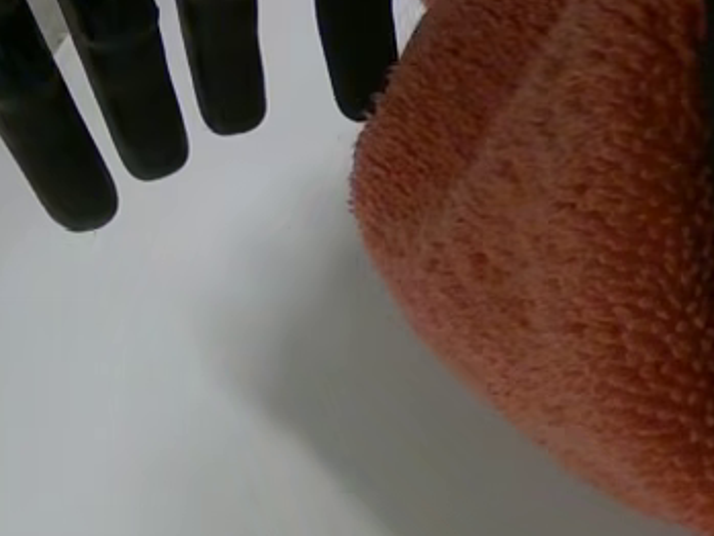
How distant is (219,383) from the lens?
9.67 inches

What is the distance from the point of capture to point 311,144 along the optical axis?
27.8 centimetres

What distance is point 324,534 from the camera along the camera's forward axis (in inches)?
7.39

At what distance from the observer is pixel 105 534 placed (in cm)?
24.9

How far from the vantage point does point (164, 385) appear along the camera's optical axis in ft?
0.87

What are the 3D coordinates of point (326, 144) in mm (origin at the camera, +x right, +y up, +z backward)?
(-10, 41, -272)

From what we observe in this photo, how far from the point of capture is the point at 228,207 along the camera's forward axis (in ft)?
0.96

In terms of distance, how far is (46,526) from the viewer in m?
0.28

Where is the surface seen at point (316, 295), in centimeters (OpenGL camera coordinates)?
(-1.2, -0.8, -23.4)

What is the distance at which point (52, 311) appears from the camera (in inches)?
14.01

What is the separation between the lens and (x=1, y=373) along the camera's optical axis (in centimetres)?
36.3

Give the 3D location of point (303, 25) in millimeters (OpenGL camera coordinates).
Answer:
(-21, 96, -330)
